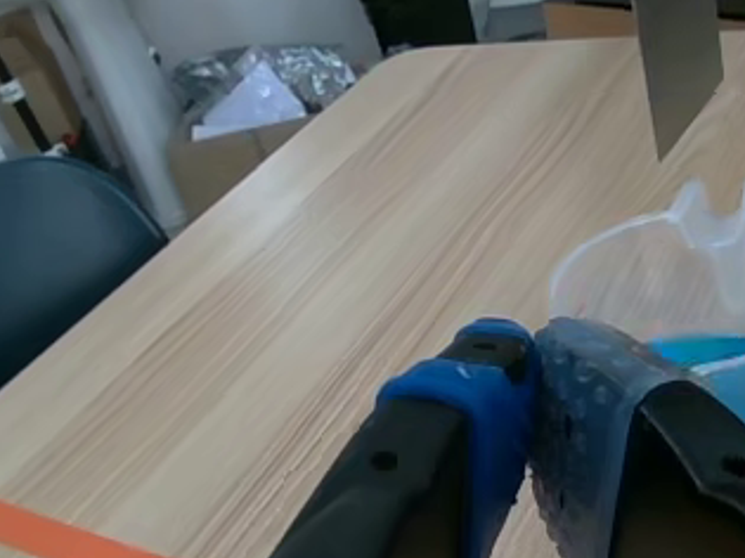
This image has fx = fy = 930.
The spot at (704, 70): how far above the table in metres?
0.150 meters
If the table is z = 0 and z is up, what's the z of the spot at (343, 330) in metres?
0.000 meters
